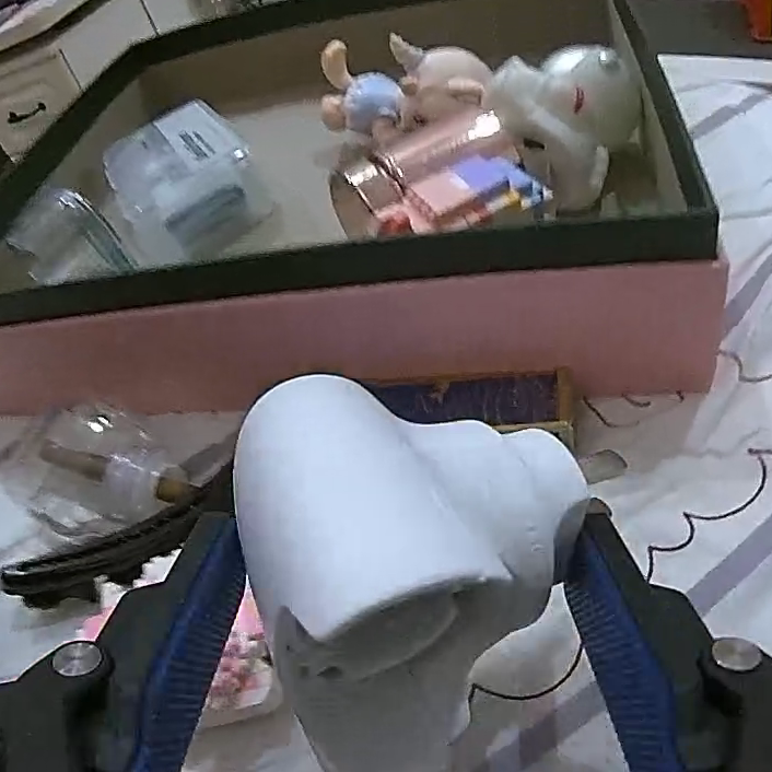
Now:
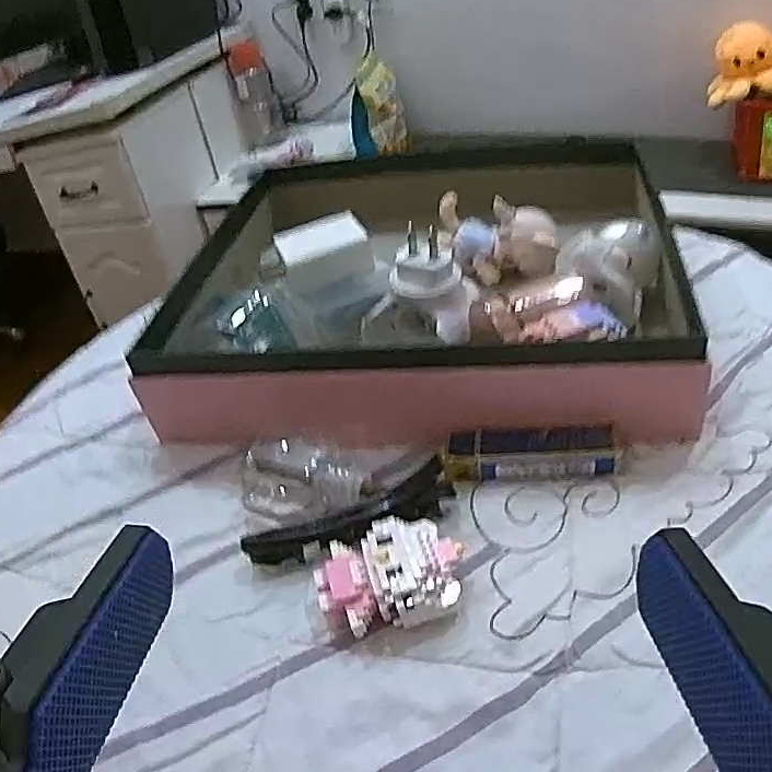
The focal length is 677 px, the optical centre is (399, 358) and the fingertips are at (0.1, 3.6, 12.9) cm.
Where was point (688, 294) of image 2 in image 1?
[686, 152]
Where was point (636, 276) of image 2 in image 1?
[595, 124]
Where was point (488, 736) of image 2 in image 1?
out of view
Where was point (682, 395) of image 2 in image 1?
[681, 315]
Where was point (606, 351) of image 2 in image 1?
[551, 246]
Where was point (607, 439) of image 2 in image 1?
[547, 396]
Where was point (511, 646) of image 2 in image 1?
out of view
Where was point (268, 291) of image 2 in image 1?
[87, 199]
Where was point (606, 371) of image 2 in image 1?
[549, 279]
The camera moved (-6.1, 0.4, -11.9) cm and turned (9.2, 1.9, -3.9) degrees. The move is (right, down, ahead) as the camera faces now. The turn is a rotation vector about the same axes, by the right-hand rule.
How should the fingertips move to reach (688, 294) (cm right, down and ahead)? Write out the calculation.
Same point in image 1: (686, 152)
Lens distortion: too large to triangulate
Depth by eye ≈ 29.0 cm
Right of the camera ≈ 13.3 cm
Down from the camera ≈ -2.9 cm
Offset = (right, down, depth) - fingertips = (13.3, -2.9, 29.0) - (0.1, 3.6, 12.9) = (13.2, -6.5, 16.1) cm
Between the fingers? no
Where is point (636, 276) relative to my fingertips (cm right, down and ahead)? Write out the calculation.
Same point in image 1: (595, 124)
Lens distortion: large, but it mostly cancels out here
Without the rotation = (595, 124) rotated by (-9.2, -1.9, 3.9) degrees = (575, 254)
Parallax in x = 575 - 636 = -61 px
Pixels from centre = 575 - 399 = 176 px
Depth = (focal length · move right - pixels from centre · move ahead) / parallax = (677 · (-6.1) - 176 · (-11.9)) / (-61) = (-4129.7 - (-2094.4)) / (-61) = -2035.3 / (-61) = 33.4 cm
Right of the camera ≈ 12.3 cm
Down from the camera ≈ -4.3 cm
Offset = (right, down, depth) - fingertips = (12.3, -4.3, 33.4) - (0.1, 3.6, 12.9) = (12.2, -7.9, 20.5) cm
Between the fingers? no
